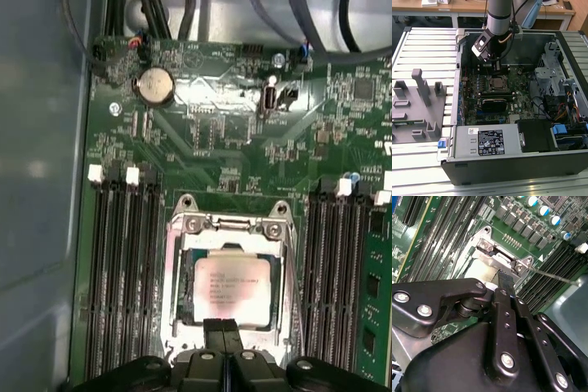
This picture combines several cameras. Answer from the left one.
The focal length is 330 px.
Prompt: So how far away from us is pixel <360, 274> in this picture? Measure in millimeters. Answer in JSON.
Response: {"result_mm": 183}

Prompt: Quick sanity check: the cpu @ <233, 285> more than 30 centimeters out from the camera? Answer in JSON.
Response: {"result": false}

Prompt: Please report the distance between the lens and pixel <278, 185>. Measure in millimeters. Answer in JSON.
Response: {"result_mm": 190}

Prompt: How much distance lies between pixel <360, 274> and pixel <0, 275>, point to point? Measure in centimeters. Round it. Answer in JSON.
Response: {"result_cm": 18}

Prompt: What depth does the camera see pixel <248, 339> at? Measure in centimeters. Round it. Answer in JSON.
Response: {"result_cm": 17}

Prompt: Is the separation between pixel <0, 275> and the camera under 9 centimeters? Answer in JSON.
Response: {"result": false}

